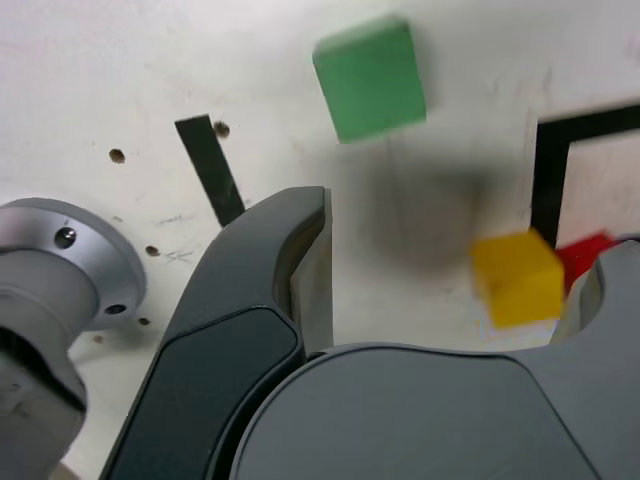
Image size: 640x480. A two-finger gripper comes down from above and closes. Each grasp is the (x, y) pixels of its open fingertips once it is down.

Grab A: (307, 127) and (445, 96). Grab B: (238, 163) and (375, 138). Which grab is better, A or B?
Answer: A

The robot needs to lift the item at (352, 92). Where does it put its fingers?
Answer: [[304, 94], [431, 51]]

